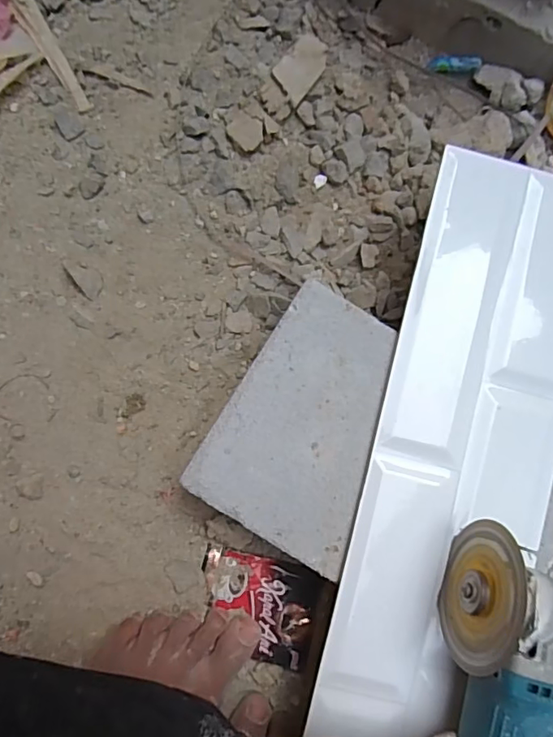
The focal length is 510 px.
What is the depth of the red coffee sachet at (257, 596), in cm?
46.2
